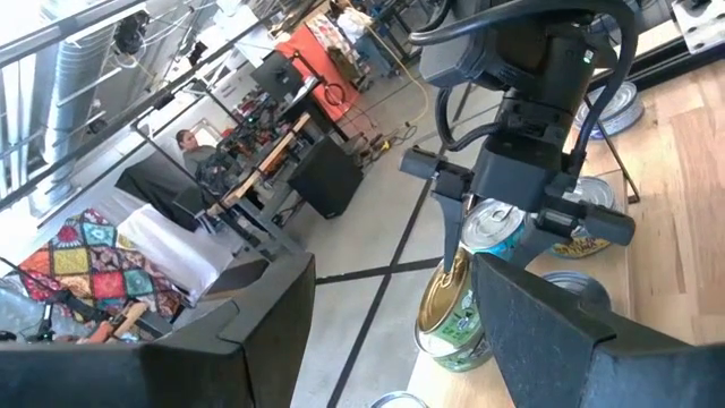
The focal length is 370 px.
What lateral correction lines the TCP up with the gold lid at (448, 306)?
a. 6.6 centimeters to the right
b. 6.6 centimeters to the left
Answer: a. 6.6 centimeters to the right
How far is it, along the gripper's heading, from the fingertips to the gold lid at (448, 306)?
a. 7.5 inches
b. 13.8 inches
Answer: a. 7.5 inches
